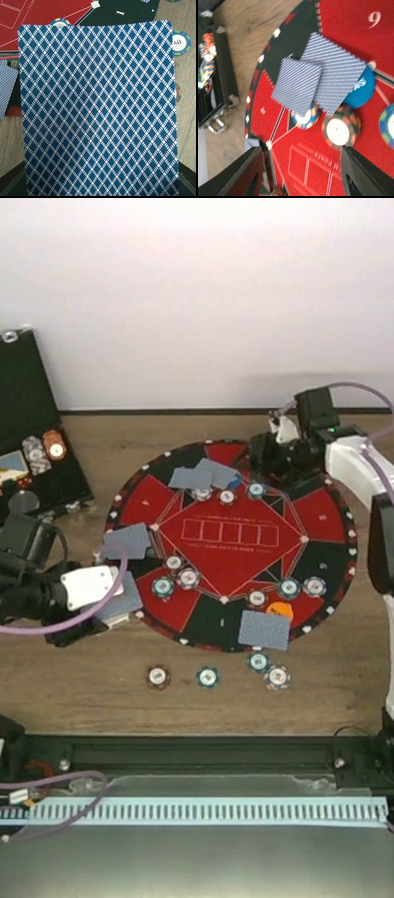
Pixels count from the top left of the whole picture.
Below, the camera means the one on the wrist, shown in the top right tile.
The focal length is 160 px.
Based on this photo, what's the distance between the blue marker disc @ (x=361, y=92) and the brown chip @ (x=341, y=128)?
Around 4.1 centimeters.

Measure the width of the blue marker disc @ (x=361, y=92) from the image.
Around 1.8 centimeters.

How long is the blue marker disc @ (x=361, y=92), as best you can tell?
Around 3.8 centimeters.

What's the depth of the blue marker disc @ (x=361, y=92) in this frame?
Around 15.0 centimeters.

